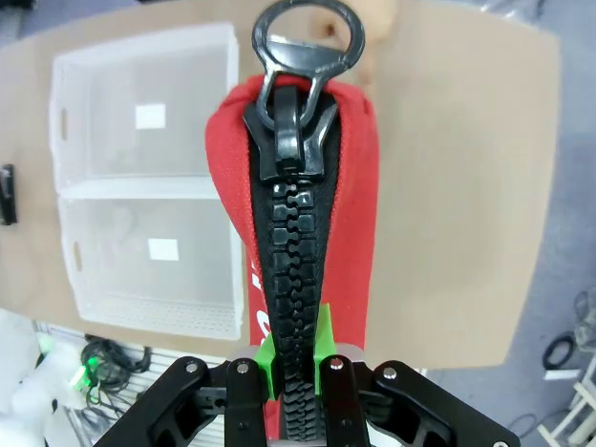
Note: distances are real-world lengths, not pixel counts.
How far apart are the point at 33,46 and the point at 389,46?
61.0 centimetres

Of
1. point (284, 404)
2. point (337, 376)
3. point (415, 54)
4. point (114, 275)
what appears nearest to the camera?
point (337, 376)

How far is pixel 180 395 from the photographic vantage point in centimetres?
8.9

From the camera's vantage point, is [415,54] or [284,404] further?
[415,54]

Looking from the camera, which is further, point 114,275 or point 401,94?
point 114,275

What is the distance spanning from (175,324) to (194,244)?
127 mm

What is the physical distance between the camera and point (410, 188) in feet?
1.56

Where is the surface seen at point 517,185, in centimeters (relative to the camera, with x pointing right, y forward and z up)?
(33.7, 45.8, 6.0)

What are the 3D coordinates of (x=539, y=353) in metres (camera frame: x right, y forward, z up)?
(1.398, 1.563, -0.751)

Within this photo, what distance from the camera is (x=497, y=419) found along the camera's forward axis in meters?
1.71

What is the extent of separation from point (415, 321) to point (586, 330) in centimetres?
188.3

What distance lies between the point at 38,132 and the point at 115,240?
0.25 metres

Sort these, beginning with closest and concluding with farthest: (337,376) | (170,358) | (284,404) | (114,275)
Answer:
1. (337,376)
2. (284,404)
3. (114,275)
4. (170,358)

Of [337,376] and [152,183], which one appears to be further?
[152,183]

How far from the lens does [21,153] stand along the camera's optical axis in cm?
49.4

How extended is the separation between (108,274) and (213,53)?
0.41 meters

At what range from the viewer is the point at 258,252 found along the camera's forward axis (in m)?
0.12

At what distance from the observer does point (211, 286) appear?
535 mm

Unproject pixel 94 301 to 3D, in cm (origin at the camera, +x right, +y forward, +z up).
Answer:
(-35.4, 51.8, -13.3)

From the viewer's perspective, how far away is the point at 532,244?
0.48 m

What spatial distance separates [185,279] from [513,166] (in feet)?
1.79

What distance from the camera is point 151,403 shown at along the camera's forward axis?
0.08m

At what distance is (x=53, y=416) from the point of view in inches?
23.80
